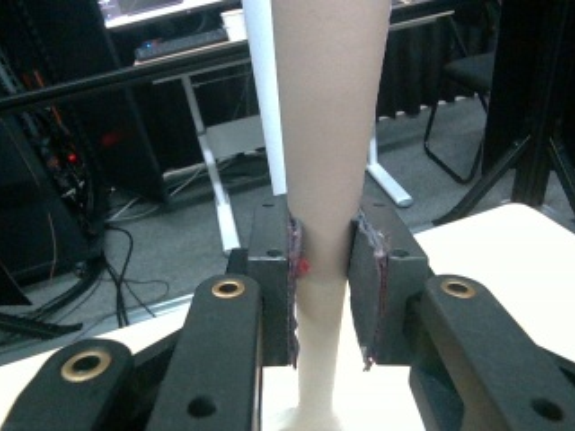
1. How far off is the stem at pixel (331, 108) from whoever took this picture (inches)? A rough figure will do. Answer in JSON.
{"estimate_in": 3}
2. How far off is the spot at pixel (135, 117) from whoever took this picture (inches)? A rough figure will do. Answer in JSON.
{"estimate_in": 58}
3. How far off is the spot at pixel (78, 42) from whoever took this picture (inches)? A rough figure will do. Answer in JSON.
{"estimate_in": 56}
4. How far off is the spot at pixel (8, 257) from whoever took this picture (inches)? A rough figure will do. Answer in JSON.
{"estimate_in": 57}
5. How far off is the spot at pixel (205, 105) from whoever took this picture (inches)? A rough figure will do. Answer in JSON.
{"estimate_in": 66}
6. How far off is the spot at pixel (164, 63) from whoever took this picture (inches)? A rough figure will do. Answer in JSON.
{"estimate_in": 38}
